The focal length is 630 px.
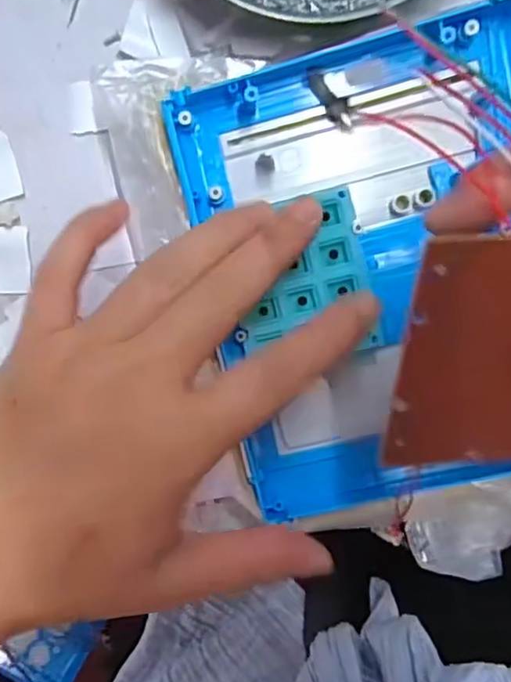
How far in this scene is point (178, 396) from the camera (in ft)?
0.632

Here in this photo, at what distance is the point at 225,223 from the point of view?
0.217 meters

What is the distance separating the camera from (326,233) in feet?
0.785

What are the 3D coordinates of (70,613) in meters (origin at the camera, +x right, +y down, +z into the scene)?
(-0.059, 0.086, 0.188)

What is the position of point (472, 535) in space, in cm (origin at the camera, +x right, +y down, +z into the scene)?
(8.5, 7.8, 25.9)

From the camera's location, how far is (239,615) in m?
0.364

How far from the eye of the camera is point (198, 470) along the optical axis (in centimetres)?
18.9

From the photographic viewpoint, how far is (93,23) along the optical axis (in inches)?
10.42

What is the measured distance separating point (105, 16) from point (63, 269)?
0.409ft

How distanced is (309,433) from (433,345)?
0.308 ft

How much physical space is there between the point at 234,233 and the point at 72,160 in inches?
3.93

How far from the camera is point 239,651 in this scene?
33.7cm

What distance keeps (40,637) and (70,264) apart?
523 mm

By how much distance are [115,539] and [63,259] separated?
0.093 metres

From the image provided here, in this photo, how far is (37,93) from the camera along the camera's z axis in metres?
0.266

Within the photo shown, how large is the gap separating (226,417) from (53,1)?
195mm

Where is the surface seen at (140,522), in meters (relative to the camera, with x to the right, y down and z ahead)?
(-0.035, 0.055, 0.183)

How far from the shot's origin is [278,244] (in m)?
0.214
